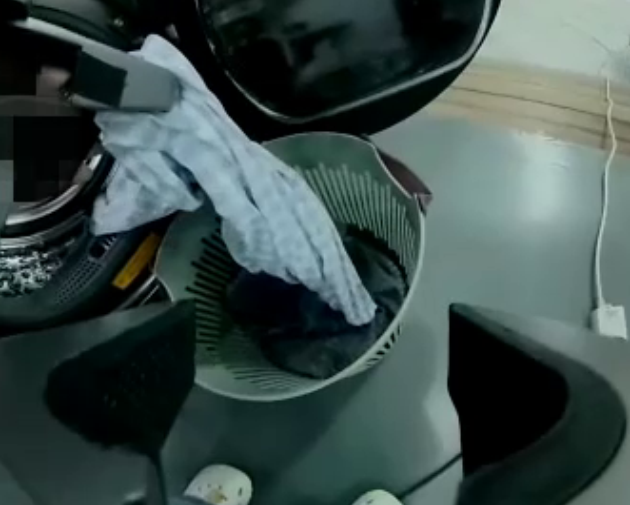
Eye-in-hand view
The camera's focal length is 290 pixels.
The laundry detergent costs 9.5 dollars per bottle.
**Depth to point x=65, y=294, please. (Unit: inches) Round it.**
approx. 14 inches

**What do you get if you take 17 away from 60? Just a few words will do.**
It's 43

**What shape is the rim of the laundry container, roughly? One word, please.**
Round

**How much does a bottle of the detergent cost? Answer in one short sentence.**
A bottle of the detergent costs 9.5 dollars.

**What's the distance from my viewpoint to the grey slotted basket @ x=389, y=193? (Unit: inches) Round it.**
approx. 15 inches

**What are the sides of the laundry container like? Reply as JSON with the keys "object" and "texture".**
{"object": "laundry container", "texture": "slotted"}

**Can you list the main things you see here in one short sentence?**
I see a laundry basket, some fabric items, an open front-loading machine, a white cable and a pair of light-coloured shoes.

